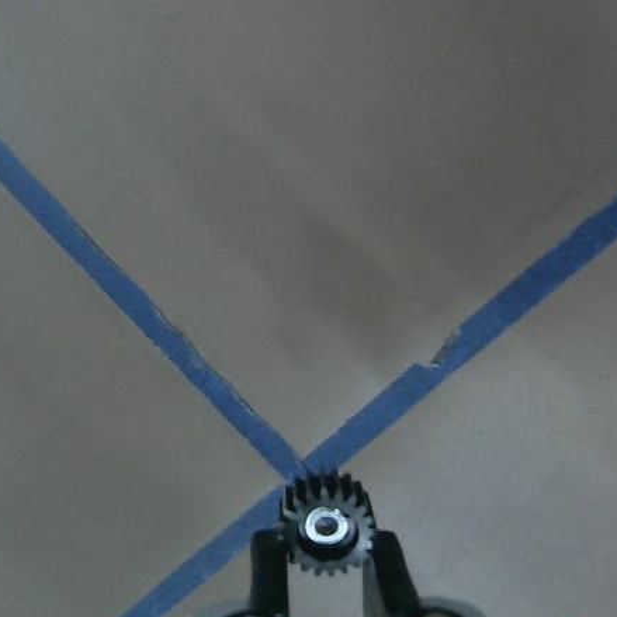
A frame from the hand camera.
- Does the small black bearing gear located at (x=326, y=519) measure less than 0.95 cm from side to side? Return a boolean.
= false
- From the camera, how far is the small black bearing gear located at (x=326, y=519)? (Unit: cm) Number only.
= 15.9
